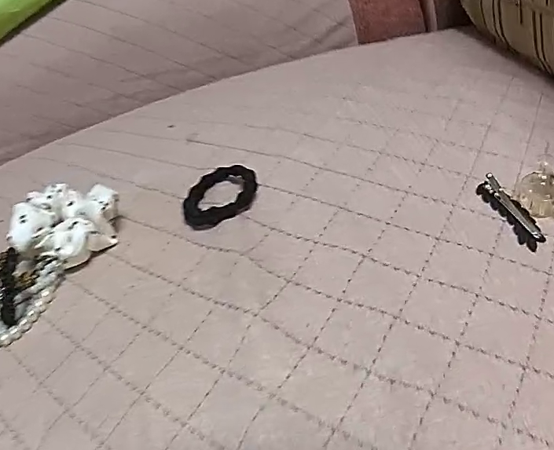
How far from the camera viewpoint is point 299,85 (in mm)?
499

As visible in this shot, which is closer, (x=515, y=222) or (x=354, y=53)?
(x=515, y=222)

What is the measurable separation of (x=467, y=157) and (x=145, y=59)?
412mm

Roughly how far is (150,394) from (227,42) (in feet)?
1.547

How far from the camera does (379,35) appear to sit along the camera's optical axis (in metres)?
0.591

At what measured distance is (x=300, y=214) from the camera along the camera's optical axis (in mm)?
320

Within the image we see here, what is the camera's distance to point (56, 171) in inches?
19.09

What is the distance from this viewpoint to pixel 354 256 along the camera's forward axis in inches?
10.96

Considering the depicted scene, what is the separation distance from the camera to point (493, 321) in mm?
219

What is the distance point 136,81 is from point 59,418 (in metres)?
0.465

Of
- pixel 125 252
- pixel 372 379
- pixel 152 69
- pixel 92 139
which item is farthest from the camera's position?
pixel 152 69

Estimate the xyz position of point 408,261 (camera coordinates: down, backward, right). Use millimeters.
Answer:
(18, -266, 74)

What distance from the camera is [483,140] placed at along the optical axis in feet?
1.156

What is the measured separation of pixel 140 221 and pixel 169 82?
29.8 centimetres

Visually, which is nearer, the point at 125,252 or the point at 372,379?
the point at 372,379

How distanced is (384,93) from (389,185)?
156 millimetres

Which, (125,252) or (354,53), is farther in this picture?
(354,53)

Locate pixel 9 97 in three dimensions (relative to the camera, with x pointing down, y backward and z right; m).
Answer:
(-0.195, -0.570, -0.343)

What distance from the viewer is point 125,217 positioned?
0.373 meters

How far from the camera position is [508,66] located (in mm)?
469

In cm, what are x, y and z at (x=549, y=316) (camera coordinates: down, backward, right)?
(3.6, -21.4, 13.8)

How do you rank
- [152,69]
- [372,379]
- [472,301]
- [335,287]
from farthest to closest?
[152,69], [335,287], [472,301], [372,379]

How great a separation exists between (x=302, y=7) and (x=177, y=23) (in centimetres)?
15.2
